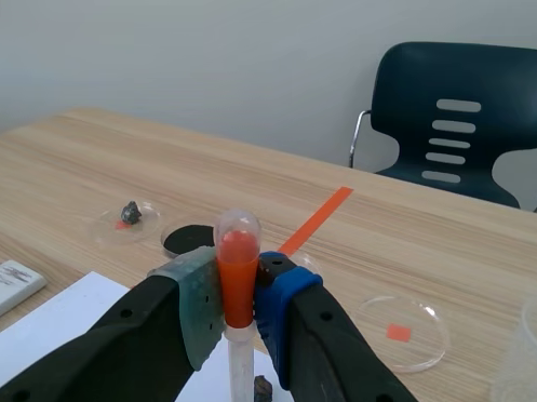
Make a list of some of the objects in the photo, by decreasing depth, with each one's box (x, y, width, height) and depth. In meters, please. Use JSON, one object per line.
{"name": "orange tape strip", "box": [279, 187, 74, 69], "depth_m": 0.561}
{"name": "clear petri dish", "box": [89, 199, 72, 46], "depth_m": 0.550}
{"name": "dark rock", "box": [121, 201, 21, 24], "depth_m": 0.549}
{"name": "clear petri dish", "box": [160, 213, 55, 44], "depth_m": 0.534}
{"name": "clear petri dish", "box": [290, 251, 32, 26], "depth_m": 0.495}
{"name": "orange tape strip", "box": [387, 324, 25, 19], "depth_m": 0.405}
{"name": "clear petri dish", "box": [352, 295, 97, 78], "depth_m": 0.402}

